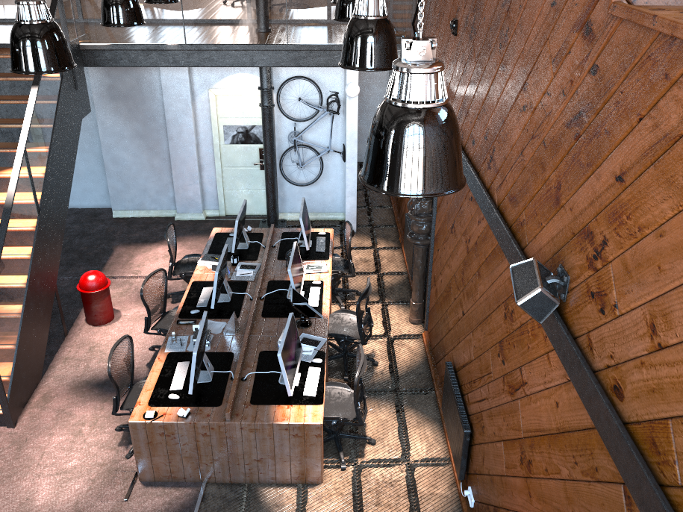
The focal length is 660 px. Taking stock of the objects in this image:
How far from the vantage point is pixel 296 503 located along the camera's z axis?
20.0ft

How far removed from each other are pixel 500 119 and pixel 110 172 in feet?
27.3

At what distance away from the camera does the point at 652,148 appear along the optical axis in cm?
256

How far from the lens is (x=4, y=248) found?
6819 mm

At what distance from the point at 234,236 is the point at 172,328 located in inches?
68.4

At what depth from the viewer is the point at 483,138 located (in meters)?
5.33

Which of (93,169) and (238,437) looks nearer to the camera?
(238,437)

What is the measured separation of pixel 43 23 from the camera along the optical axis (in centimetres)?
465

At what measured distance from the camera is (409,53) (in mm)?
2492

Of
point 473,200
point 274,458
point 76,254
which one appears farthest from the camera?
point 76,254

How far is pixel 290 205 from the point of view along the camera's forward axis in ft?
37.9

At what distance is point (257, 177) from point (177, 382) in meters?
5.66

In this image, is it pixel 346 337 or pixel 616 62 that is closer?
pixel 616 62

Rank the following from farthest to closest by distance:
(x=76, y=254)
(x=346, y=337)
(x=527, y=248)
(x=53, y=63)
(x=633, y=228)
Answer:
(x=76, y=254), (x=346, y=337), (x=53, y=63), (x=527, y=248), (x=633, y=228)

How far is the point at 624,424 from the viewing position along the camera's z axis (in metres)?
2.86

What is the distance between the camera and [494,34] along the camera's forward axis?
4.95m

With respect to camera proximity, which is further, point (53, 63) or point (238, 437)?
point (238, 437)

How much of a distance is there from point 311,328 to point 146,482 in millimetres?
2265

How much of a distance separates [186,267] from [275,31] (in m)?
3.42

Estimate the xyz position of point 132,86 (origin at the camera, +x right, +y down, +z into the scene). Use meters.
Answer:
(-3.37, -2.74, 10.69)

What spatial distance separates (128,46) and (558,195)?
23.4 feet

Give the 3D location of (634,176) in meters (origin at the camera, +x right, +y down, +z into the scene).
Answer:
(1.21, -0.33, 2.72)

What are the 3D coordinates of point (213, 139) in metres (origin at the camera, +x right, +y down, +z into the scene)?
(-2.15, -1.96, 11.09)
